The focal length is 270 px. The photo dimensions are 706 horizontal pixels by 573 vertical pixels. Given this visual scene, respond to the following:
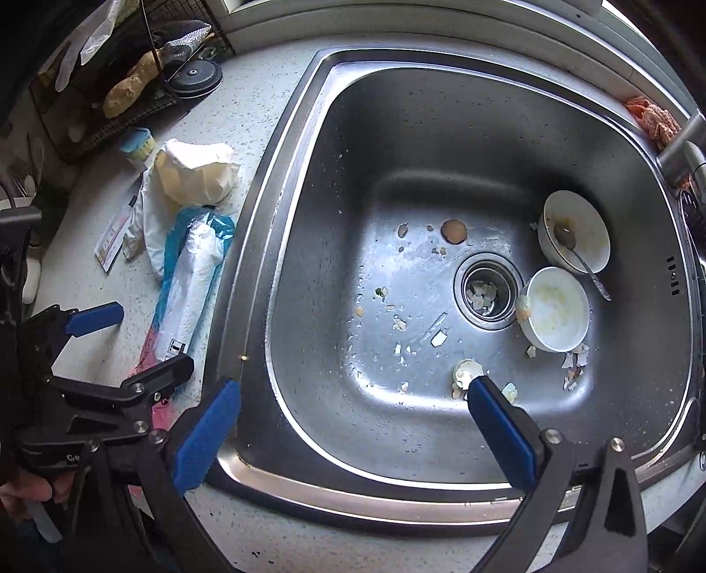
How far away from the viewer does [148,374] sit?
10.0cm

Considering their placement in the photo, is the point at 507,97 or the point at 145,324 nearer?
the point at 145,324

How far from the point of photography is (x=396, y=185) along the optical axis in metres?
0.34

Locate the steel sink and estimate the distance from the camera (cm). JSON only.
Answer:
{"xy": [308, 146], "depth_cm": 17.1}

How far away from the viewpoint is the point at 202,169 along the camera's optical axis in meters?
0.12

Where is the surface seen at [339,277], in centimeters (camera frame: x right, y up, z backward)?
(-1.8, 2.3, -28.3)

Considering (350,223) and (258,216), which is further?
(350,223)

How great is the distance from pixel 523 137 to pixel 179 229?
355 mm

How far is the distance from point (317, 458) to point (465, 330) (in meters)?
0.24

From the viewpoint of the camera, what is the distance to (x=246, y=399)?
132 millimetres

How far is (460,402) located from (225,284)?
0.890 feet

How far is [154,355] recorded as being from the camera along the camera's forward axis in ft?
0.43

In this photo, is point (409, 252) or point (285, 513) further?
point (409, 252)

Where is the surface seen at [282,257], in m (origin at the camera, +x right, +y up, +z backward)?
(-0.044, 0.025, -0.153)

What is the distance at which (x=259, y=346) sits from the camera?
0.14 metres

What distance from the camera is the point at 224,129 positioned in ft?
0.61

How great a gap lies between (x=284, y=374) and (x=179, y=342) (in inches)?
2.58

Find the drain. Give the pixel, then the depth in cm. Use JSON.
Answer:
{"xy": [487, 290], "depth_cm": 32.2}

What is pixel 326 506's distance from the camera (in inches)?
4.15
